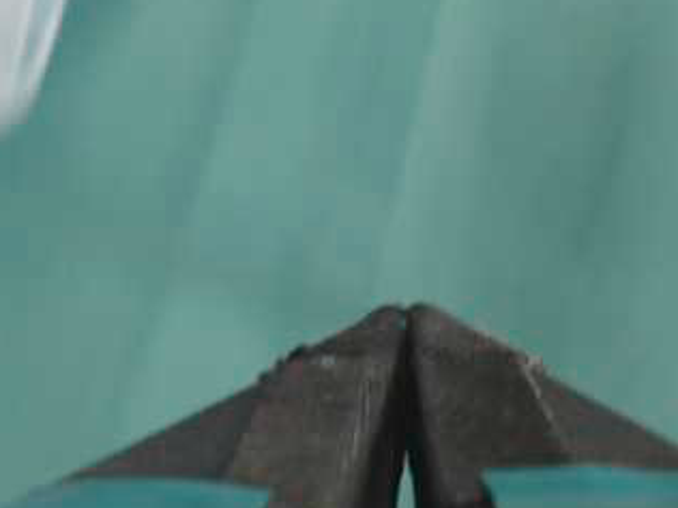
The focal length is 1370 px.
**Question:** What's the depth of point (63,307) in this frame? Report lengths in centimetres.
**Answer:** 46.1

**Question:** i need the depth for point (477,170)
Report lengths in centimetres.
**Answer:** 51.5

**Question:** Estimate the true distance between point (279,22) and point (35,78). Report lengths in centimetres.
**Answer:** 9.1

**Question:** What's the depth of point (35,78) in this frame? Report lengths in centimetres.
**Answer:** 47.2

**Question:** Give me the range from the camera to point (125,114). Report lengths in centimetres.
**Answer:** 47.9

**Question:** Need depth of point (271,37) from the camera. Report lengths in centimetres.
**Answer:** 50.1

**Question:** Estimate how far point (125,114) lies from point (271,37) in the physical scene. Report lengths in centimetres.
**Answer:** 6.2

